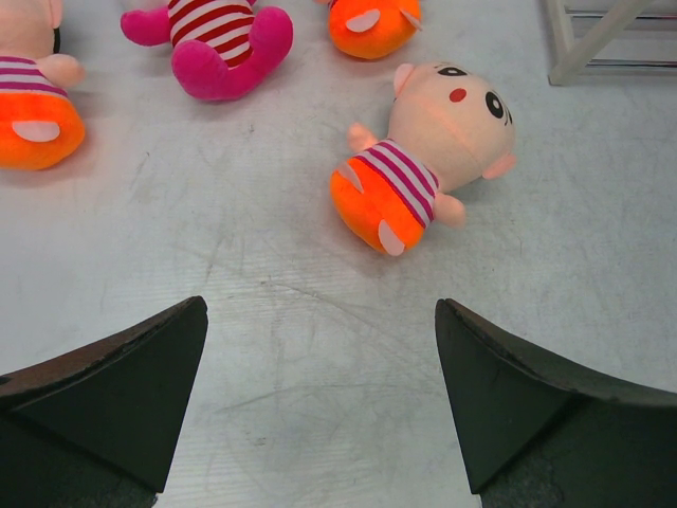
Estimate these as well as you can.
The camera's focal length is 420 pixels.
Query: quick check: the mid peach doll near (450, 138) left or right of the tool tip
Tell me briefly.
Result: right
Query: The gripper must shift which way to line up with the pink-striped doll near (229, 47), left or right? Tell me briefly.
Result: Left, no doubt.
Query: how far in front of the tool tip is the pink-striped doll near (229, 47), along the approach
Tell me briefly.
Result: Looks like 27.5 centimeters.
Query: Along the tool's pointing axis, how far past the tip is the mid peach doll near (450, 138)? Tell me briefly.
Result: About 19.0 centimeters.
